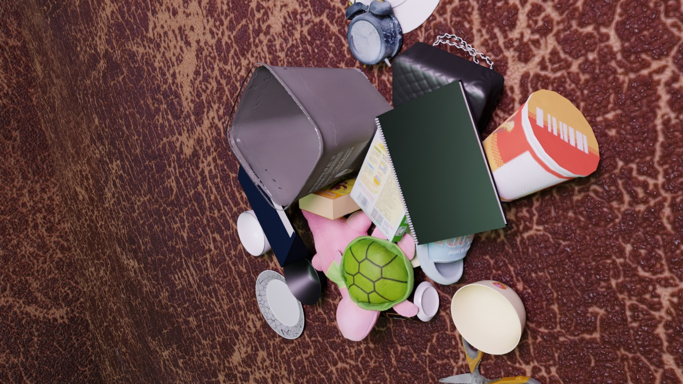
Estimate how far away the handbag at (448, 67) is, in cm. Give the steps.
Edges: (392, 69), (498, 100)
Actual size ≈ 17.0 cm
Size in the image = √((498 - 392)² + (100 - 69)²) = 110 px
Focal length ≈ 490 px
Distance = focal length · actual size / size in the image = 490 · 17.0 / 110 = 75.7 cm
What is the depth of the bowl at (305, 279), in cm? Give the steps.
Edges: (294, 262), (315, 304)
Actual size ≈ 10.7 cm
Size in the image = √((315 - 294)² + (304 - 262)²) = 47 px
Distance = focal length · actual size / size in the image = 490 · 10.7 / 47 = 111.6 cm
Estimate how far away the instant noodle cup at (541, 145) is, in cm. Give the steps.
Edges: (487, 160), (591, 126)
Actual size ≈ 14.9 cm
Size in the image = √((591 - 487)² + (160 - 126)²) = 109 px
Distance = focal length · actual size / size in the image = 490 · 14.9 / 109 = 67.0 cm
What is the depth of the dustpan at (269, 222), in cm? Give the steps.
Edges: (241, 166), (291, 263)
Actual size ≈ 23.8 cm
Size in the image = √((291 - 241)² + (263 - 166)²) = 109 px
Distance = focal length · actual size / size in the image = 490 · 23.8 / 109 = 107.0 cm
